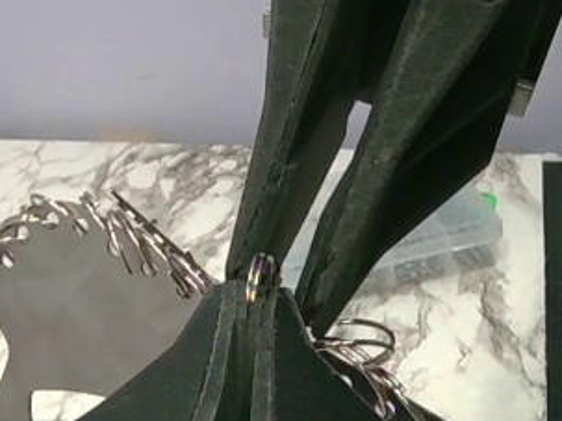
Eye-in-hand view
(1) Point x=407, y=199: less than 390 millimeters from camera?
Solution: yes
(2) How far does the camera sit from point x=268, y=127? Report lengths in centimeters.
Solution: 15
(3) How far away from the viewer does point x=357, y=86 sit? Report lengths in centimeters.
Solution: 19
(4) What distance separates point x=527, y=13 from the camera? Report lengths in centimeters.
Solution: 16
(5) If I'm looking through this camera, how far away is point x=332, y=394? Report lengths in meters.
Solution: 0.09
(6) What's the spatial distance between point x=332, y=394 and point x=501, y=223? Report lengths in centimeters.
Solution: 56
